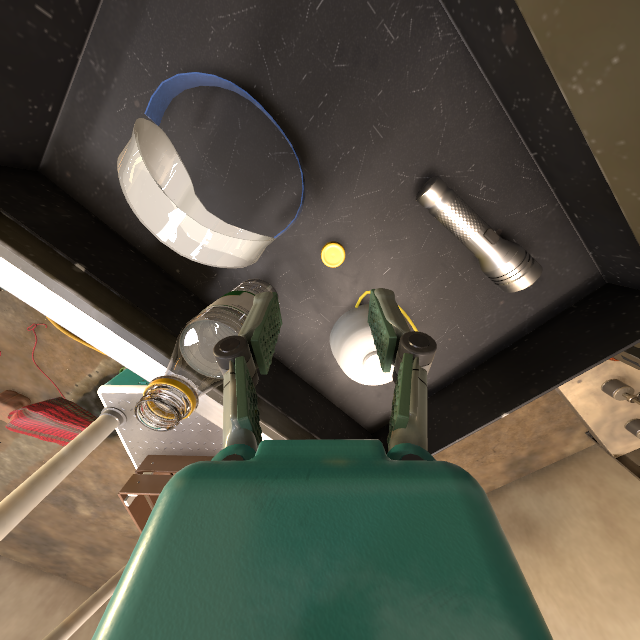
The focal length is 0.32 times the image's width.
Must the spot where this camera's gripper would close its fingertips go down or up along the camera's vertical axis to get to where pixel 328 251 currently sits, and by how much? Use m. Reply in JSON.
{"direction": "up", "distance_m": 0.084}

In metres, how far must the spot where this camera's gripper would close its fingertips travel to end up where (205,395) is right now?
0.202

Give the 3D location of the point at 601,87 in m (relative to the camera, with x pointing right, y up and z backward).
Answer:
(0.154, 0.127, -0.127)

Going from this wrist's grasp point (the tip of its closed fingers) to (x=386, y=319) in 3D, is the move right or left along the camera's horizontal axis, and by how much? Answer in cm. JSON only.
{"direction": "right", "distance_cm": 3.0}

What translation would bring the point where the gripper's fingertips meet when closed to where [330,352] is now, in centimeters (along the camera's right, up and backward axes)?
(1.4, -5.2, -22.5)

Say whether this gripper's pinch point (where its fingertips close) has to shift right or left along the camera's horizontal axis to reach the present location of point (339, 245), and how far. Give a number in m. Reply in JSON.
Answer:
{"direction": "right", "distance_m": 0.022}

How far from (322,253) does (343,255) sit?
0.086ft

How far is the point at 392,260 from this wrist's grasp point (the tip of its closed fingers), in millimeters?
204

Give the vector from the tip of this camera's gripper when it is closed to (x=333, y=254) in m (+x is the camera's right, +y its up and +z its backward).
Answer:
(0.014, 0.081, -0.153)

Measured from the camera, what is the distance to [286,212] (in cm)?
28.4

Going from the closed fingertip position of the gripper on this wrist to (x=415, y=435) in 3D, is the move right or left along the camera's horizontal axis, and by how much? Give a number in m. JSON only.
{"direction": "right", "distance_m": 0.028}

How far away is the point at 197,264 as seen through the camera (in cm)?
31.4

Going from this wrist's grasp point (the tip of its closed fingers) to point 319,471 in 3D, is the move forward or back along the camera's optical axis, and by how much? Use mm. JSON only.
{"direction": "back", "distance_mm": 86}

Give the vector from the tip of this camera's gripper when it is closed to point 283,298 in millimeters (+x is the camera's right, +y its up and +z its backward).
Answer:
(-54, 29, -192)

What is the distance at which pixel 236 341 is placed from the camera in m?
0.103

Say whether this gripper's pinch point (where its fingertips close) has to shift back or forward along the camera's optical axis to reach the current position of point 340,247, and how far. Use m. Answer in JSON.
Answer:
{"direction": "forward", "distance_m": 0.149}

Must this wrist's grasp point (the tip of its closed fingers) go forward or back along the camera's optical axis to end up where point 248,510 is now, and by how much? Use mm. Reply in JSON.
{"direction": "back", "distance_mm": 92}

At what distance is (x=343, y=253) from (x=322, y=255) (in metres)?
0.026

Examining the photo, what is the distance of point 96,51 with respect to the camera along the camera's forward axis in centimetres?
23.2

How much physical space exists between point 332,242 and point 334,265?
0.091ft
